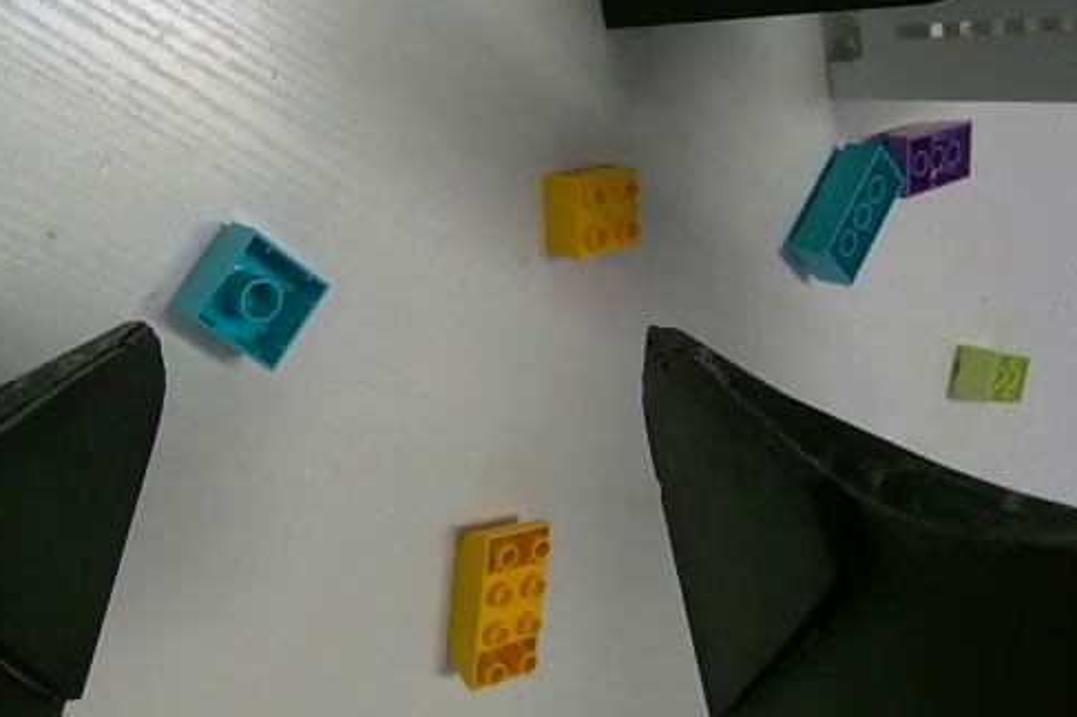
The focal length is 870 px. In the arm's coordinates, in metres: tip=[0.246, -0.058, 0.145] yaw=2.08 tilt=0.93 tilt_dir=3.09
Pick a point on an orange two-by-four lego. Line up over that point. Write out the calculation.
Orange two-by-four lego: pixel (500, 603)
Going straight down, the gripper lands at: (153, 253)
Gap right in the image ≈ 0.119 m
Gap up in the image ≈ -0.142 m
Image right, in the arm's axes = (cos(yaw), sin(yaw)) = (cos(2.08), sin(2.08)) = (-0.487, 0.873)
Image up, in the arm's axes = (-sin(yaw), cos(yaw)) = (-0.873, -0.487)
Move = gap right × image right + gap up × image up = 0.119 × (-0.487, 0.873) + (-0.142) × (-0.873, -0.487) = (0.066, 0.173) m
Goal = tip + move = (0.246, -0.058) + (0.066, 0.173) = (0.312, 0.115) m
Distance to move = √(0.066² + 0.173²) = 0.185 m
Lined up before the move (within 0.02 m)? 0.185 ≥ 0.02, so no
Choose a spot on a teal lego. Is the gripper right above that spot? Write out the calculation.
Teal lego: pixel (248, 297)
Going straight down, the gripper lands at: (153, 253)
Gap right in the image ≈ 0.024 m
Gap up in the image ≈ -0.013 m
Image right, in the arm's axes = (cos(yaw), sin(yaw)) = (cos(2.08), sin(2.08)) = (-0.487, 0.873)
Image up, in the arm's axes = (-sin(yaw), cos(yaw)) = (-0.873, -0.487)
Move = gap right × image right + gap up × image up = 0.024 × (-0.487, 0.873) + (-0.013) × (-0.873, -0.487) = (0.000, 0.027) m
Goal = tip + move = (0.246, -0.058) + (0.000, 0.027) = (0.246, -0.031) m
Distance to move = √(0.000² + 0.027²) = 0.027 m
Lined up (within 0.02 m)? 0.027 ≥ 0.02, so no
